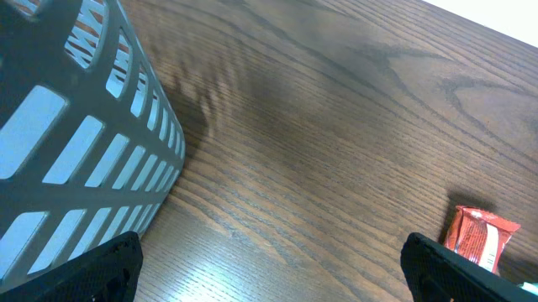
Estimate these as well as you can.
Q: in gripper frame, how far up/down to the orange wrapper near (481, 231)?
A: 3.9 in down.
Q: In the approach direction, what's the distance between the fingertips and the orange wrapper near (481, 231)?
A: 4.6 in.
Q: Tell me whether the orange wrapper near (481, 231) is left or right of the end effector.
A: Right.
